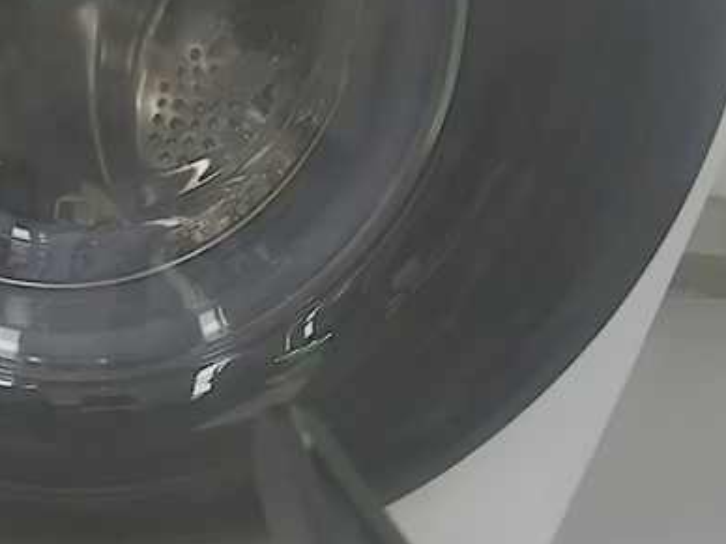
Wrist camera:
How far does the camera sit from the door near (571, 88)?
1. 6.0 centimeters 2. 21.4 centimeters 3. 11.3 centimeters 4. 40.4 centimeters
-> 4. 40.4 centimeters
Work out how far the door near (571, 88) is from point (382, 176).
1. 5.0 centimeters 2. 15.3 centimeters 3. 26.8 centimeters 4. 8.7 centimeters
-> 4. 8.7 centimeters
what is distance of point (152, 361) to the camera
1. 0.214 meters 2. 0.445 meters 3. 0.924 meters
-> 2. 0.445 meters
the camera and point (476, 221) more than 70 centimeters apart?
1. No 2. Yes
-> 1. No
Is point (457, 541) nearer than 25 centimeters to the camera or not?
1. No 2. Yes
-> 1. No
